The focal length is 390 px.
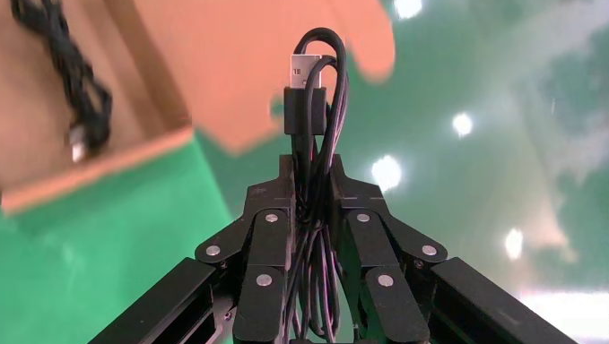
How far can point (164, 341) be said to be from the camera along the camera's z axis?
7.9 centimetres

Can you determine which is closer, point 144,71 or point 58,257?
point 58,257

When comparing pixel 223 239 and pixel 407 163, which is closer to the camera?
pixel 223 239

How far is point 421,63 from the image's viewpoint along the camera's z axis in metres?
0.888

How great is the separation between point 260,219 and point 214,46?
0.346 metres

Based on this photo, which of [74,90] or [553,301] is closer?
[74,90]

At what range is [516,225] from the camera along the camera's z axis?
0.966 metres

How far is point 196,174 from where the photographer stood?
1.495ft

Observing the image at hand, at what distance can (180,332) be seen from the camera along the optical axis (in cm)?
8.4

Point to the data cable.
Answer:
[56, 46]

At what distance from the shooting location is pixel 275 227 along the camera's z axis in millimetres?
108

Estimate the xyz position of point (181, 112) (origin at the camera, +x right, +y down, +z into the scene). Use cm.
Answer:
(-13.7, -6.6, 42.7)

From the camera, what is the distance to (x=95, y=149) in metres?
0.393

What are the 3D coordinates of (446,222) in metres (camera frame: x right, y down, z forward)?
(0.281, 0.101, 0.793)

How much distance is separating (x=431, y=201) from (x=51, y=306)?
2.124 feet

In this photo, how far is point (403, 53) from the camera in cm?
84.8

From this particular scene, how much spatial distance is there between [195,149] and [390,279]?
407 millimetres

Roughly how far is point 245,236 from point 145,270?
13.12 inches
